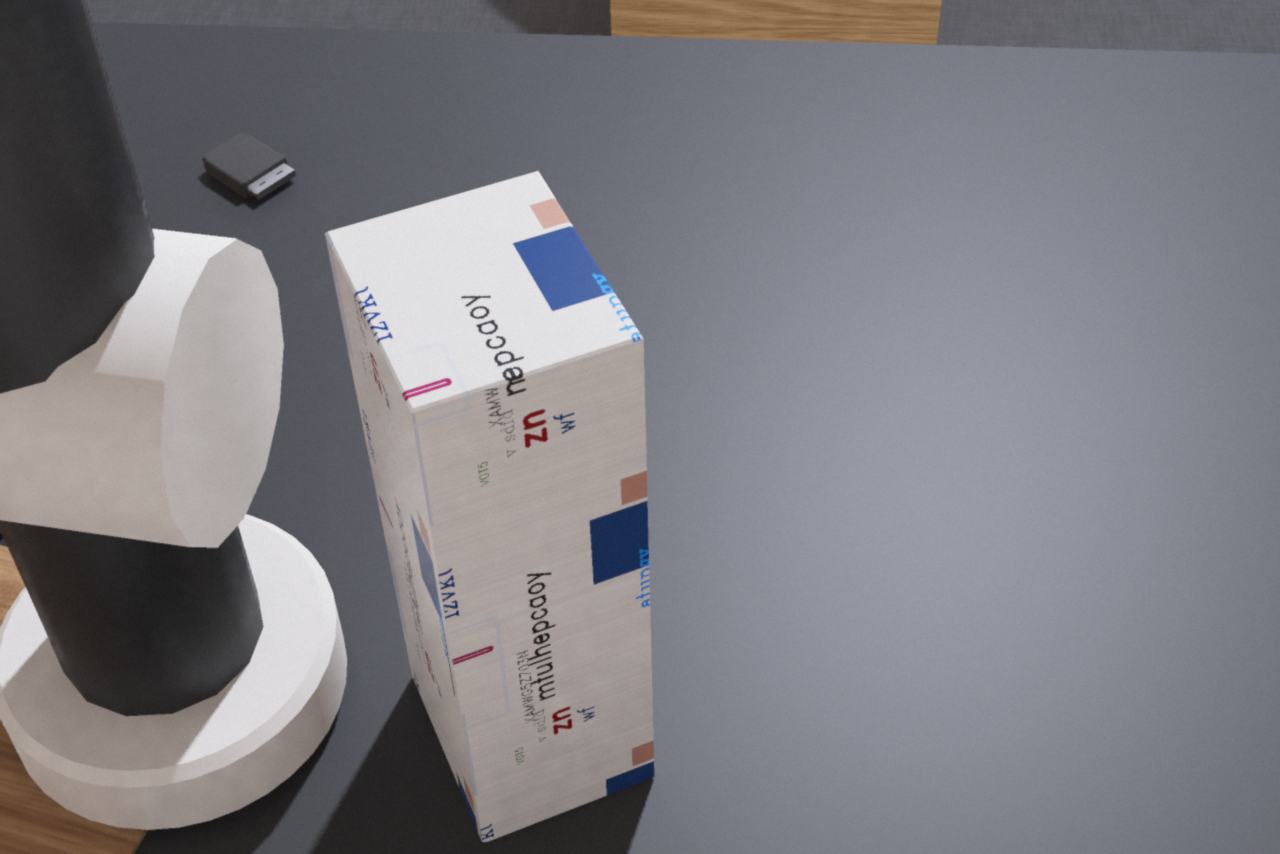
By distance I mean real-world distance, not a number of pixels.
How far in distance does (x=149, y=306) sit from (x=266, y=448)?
0.088 metres

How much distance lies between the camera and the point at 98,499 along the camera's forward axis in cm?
49.5

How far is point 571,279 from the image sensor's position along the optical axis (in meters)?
0.481

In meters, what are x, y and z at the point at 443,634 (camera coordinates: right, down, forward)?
(-0.058, 0.062, 0.528)

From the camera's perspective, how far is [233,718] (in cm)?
60.0

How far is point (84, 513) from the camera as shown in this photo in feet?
1.650

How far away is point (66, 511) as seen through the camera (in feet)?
1.654

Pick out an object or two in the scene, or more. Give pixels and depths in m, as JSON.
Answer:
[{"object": "plug", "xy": [248, 166], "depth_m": 0.843}]

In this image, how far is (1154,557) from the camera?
686 millimetres

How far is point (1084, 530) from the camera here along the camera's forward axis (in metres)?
0.696

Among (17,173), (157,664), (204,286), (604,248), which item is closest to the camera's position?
(17,173)

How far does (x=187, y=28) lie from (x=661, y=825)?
536 millimetres

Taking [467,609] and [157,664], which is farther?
[157,664]

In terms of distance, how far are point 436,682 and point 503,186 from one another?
174 mm

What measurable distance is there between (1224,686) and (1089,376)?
0.159 m

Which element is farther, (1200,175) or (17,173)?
(1200,175)

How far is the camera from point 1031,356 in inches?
29.96

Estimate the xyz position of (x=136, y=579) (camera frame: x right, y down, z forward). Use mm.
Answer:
(-156, 47, 551)
